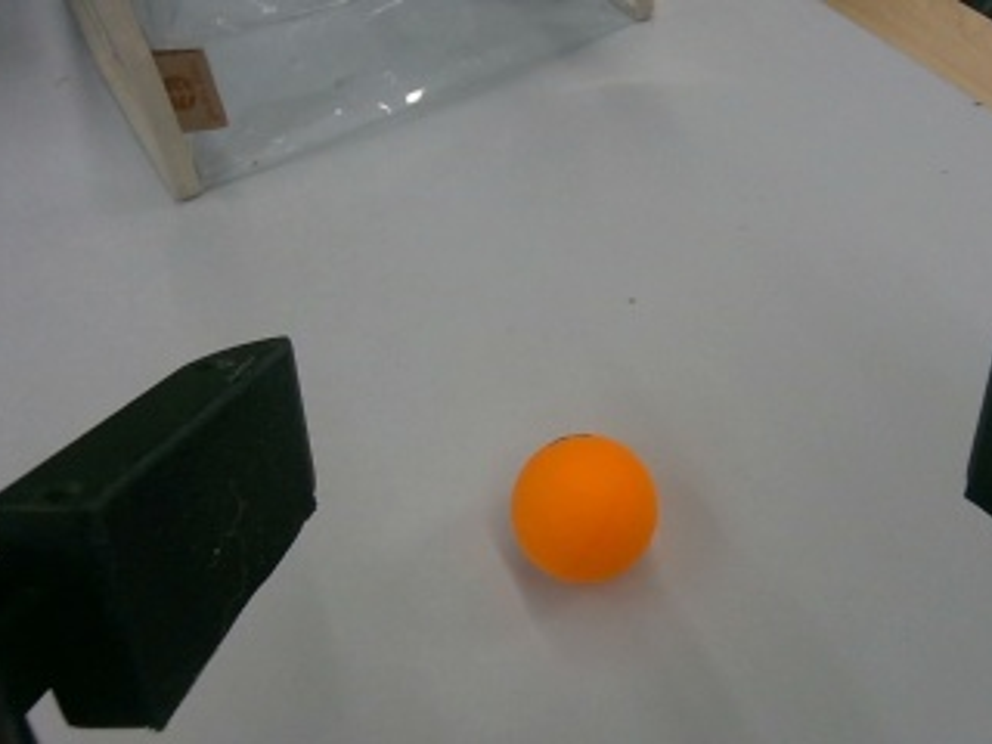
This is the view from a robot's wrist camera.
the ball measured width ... 39 mm
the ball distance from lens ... 171 mm
